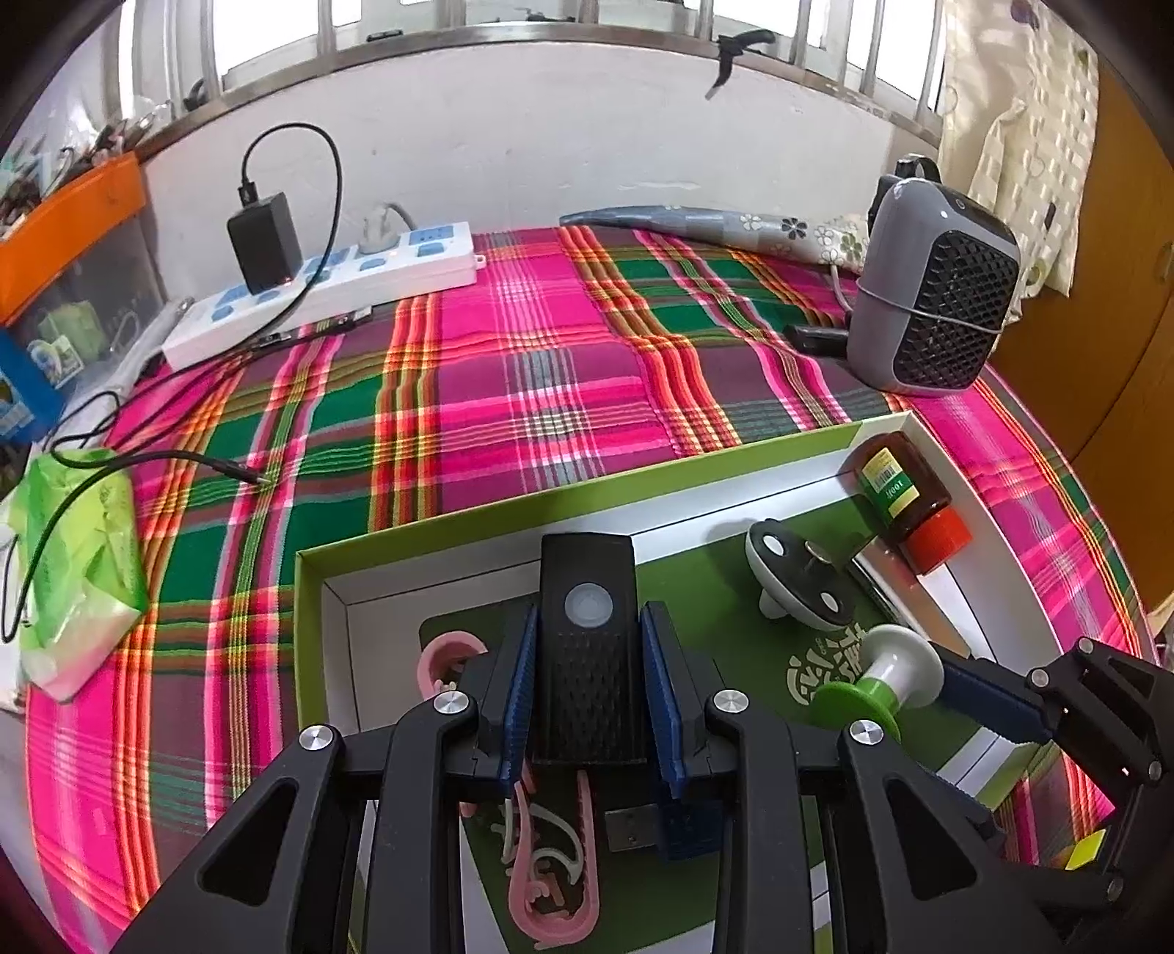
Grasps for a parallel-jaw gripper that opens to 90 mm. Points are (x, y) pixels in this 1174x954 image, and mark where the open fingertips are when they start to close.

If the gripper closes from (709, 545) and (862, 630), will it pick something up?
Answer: No

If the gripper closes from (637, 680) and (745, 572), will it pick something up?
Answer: No

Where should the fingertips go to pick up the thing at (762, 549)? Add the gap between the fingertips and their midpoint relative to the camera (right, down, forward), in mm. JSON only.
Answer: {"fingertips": [[735, 634], [829, 552]], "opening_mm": 52, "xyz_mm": [68, 31, 140]}

